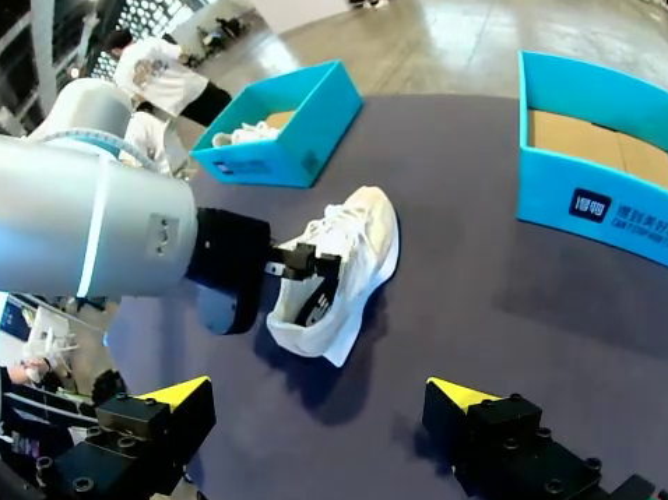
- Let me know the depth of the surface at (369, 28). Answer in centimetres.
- Approx. 319 cm
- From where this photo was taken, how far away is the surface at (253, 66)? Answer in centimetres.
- Approx. 413 cm
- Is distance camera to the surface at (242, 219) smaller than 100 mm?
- No
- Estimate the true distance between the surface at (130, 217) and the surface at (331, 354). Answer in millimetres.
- Approx. 304 mm
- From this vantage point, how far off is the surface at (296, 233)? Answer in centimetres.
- Approx. 56 cm
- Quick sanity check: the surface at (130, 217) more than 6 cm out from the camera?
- Yes
